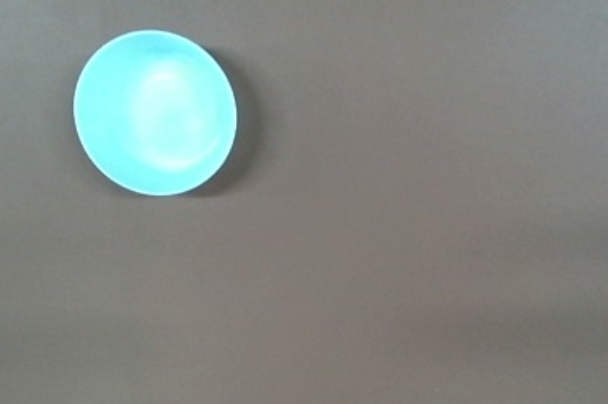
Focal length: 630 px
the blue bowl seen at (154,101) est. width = 0.117 metres
